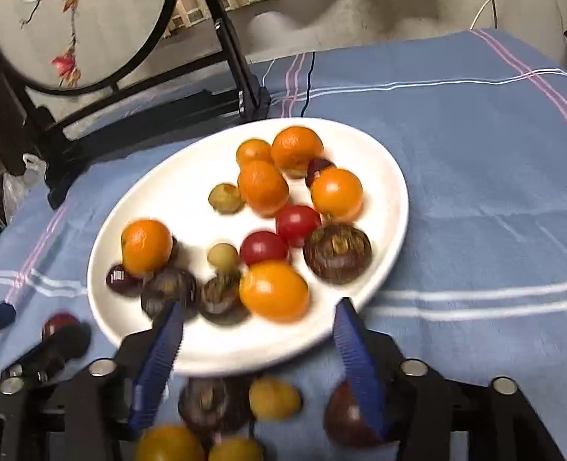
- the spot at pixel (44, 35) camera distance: 285 millimetres
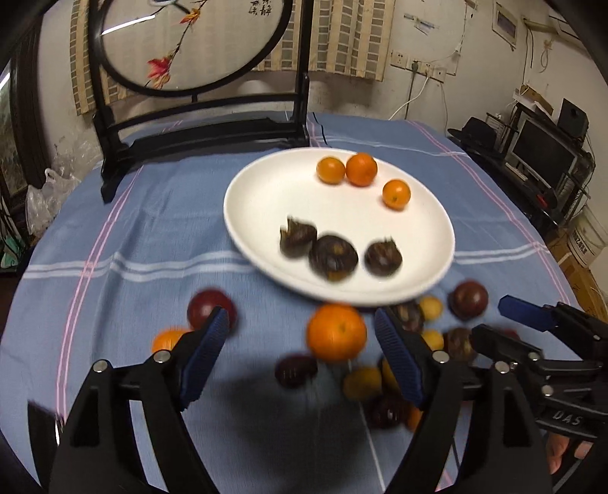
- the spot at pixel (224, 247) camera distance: 221 millimetres
